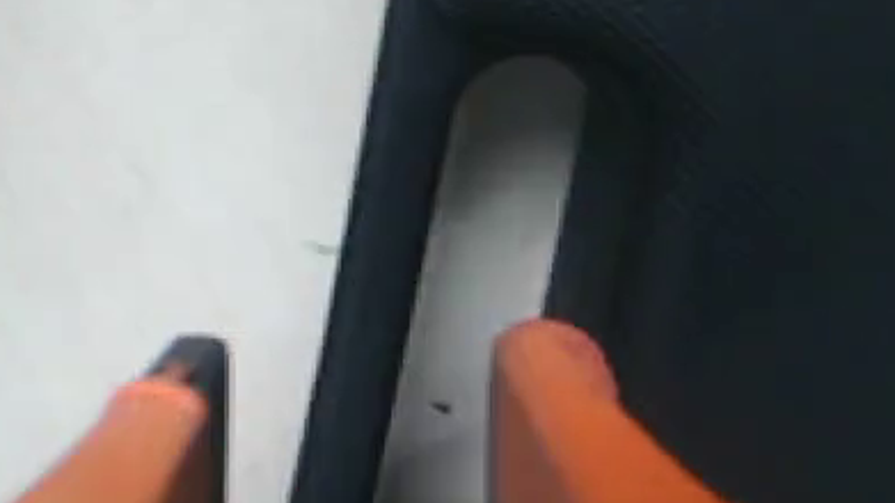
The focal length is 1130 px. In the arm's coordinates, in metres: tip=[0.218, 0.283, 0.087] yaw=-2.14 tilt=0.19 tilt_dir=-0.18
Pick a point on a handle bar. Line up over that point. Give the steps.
Handle bar: at (367, 209)
Going straight down, the gripper lands at: (384, 277)
Gap right in the picture: about -0.003 m
Gap up in the picture: about 0.010 m
Picture right, in the arm's axes = (cos(yaw), sin(yaw)) = (cos(-2.14), sin(-2.14)) = (-0.539, -0.842)
Picture up, in the arm's axes = (-sin(yaw), cos(yaw)) = (0.842, -0.539)
Move = gap right * picture right + gap up * picture up = -0.003 * (-0.539, -0.842) + 0.010 * (0.842, -0.539) = (0.010, -0.003) m
New position = tip + move = (0.218, 0.283) + (0.010, -0.003) = (0.228, 0.280) m
Length of the move = sqrt(0.010^2 + (-0.003)^2) = 0.010 m
Lined up before moving (within 0.02 m)? 0.010 < 0.02, so yes
